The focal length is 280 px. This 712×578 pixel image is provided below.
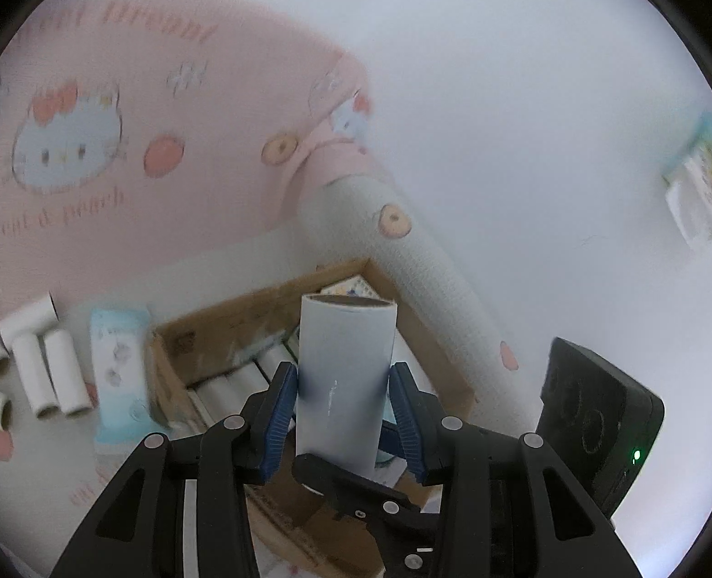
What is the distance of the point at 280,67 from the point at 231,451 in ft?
1.668

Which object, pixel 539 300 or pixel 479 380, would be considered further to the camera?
pixel 539 300

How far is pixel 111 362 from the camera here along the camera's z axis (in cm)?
22.1

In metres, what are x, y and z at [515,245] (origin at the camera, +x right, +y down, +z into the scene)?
(0.281, -0.079, 0.436)

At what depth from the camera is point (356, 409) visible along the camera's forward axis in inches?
4.34

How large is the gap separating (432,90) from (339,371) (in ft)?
1.848

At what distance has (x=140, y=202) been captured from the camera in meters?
0.324

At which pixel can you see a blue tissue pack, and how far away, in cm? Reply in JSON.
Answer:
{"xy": [118, 373], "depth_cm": 22.0}

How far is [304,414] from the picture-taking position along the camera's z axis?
11.4cm

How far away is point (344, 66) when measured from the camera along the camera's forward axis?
1.384 feet

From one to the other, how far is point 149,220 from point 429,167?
0.498m

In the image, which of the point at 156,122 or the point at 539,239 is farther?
the point at 539,239

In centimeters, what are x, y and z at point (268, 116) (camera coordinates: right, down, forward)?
(-15.0, -30.2, 40.4)

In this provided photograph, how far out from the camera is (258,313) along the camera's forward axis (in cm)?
25.6

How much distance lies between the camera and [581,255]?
388mm

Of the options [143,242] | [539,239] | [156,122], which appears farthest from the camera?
[539,239]

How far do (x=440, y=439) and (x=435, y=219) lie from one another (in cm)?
45.0

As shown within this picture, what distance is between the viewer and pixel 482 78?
0.385m
